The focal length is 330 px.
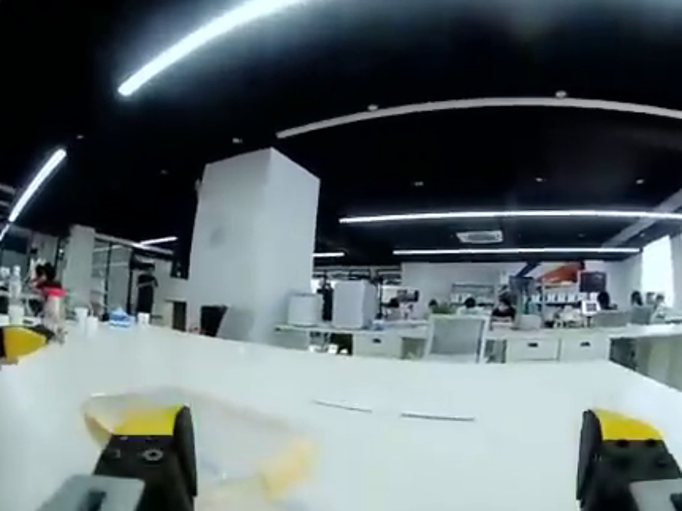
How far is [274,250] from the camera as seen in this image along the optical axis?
3.402 meters

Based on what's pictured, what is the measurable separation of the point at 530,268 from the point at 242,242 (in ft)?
14.710

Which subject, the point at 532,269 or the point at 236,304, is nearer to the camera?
the point at 236,304

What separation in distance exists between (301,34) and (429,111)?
1.438m

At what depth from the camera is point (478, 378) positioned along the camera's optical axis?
0.760 meters

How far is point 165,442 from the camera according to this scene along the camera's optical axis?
0.255 ft

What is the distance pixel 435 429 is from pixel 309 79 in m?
2.812

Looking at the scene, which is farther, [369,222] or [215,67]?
[369,222]

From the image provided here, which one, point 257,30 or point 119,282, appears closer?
point 257,30

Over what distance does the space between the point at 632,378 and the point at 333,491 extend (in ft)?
2.503

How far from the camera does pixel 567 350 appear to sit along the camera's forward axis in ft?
6.101

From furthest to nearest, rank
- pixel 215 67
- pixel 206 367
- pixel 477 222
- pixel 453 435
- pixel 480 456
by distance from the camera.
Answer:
pixel 477 222, pixel 215 67, pixel 206 367, pixel 453 435, pixel 480 456

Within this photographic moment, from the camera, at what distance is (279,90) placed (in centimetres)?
271.5

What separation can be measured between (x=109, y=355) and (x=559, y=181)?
4651mm

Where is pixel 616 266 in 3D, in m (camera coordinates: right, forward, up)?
(4.966, 4.561, -0.147)

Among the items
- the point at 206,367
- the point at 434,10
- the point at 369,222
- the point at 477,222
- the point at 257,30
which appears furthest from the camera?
the point at 369,222

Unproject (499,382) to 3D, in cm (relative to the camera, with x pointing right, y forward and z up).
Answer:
(37.8, 70.3, -30.9)

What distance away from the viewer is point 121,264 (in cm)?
538.9

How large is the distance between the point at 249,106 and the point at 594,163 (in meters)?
3.892

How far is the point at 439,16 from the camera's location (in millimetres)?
1785

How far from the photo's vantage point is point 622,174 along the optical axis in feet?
9.913

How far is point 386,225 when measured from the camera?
5655 millimetres

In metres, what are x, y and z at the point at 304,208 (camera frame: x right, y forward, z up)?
(-0.439, 3.956, 0.565)
